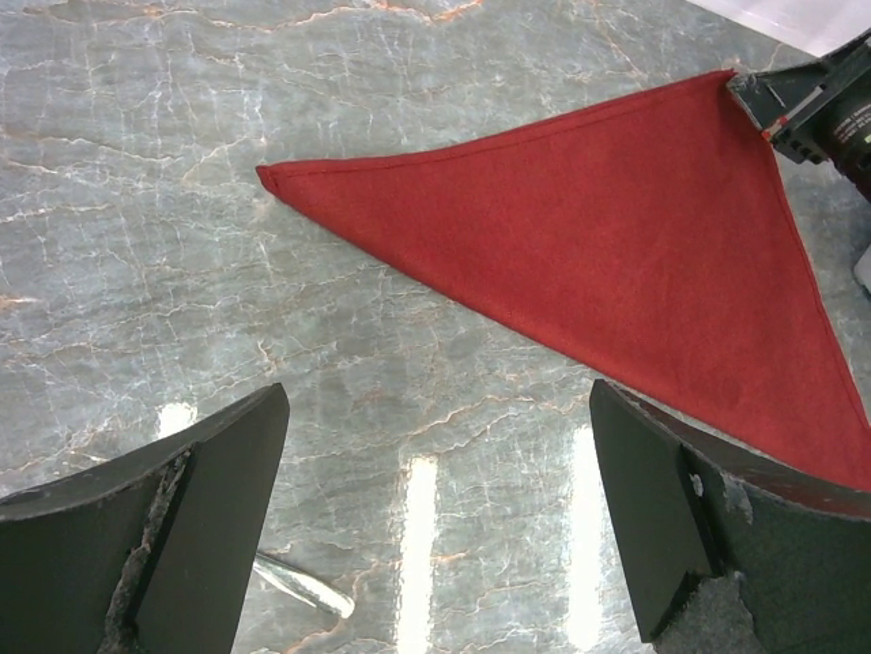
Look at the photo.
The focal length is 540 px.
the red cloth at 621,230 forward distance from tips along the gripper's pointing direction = 0.275 metres
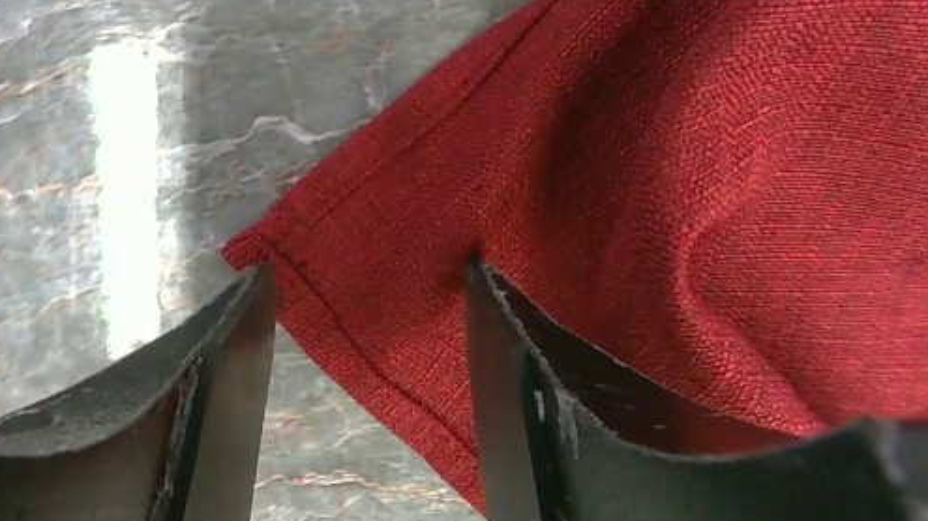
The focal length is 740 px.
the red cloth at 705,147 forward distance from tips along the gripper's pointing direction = 0.008 metres
